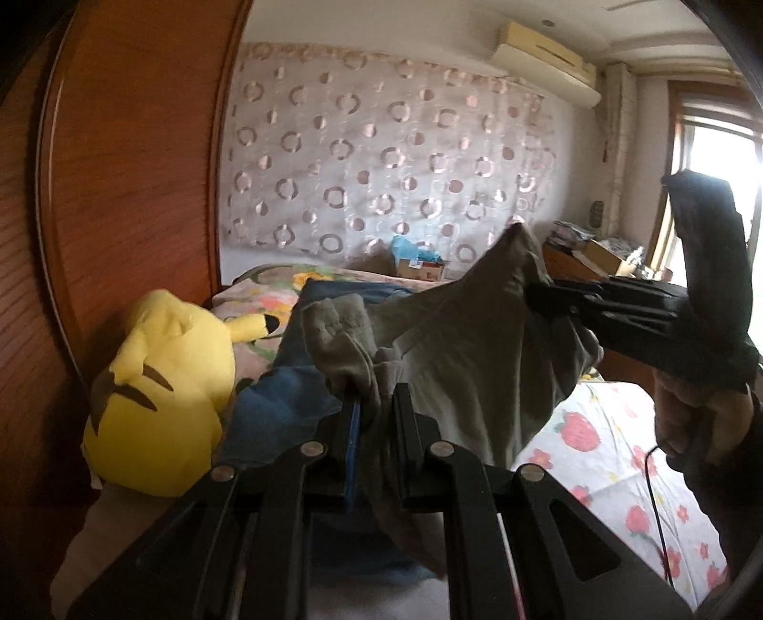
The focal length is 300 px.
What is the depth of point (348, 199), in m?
1.78
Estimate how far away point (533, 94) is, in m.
1.42
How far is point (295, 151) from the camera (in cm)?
158.8
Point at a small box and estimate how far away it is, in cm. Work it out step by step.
Location: (414, 270)
Endpoints: (396, 267), (442, 273)
Size in pixels = √((442 − 396)² + (273 − 267)²) = 46 px
Physical size ≈ 29.4 cm
Distance = focal length × physical size / size in pixels = 300 × 29.4 / 46 = 191.7 cm
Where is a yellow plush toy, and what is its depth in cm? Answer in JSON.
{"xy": [157, 403], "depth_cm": 31.2}
